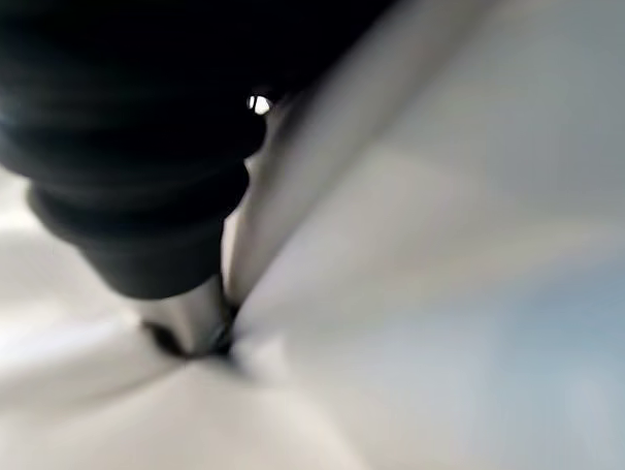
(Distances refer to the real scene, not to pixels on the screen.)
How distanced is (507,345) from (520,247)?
0.043 meters

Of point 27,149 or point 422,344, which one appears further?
point 422,344

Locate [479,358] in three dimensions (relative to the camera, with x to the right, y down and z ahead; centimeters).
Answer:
(4.8, 3.6, 9.4)

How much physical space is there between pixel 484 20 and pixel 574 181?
55mm

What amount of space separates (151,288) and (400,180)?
0.301 feet

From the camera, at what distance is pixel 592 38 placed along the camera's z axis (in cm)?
8.7

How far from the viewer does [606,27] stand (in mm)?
84

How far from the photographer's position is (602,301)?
4.14 inches

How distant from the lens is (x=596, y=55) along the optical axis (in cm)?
8.8

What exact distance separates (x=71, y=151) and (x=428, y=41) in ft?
0.317

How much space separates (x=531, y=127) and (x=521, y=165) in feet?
0.039

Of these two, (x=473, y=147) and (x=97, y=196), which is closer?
(x=97, y=196)

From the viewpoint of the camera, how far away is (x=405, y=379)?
0.102 metres

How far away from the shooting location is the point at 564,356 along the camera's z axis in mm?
103

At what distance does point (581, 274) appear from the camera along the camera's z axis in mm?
109

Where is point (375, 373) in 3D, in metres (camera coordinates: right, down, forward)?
(0.021, 0.047, 0.108)

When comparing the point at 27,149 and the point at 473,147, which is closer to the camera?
the point at 27,149

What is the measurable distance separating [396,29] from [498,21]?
0.027 metres

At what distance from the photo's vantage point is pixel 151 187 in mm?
86

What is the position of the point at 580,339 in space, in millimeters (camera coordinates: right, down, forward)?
(87, 34, 107)

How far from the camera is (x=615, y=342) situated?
10.2cm
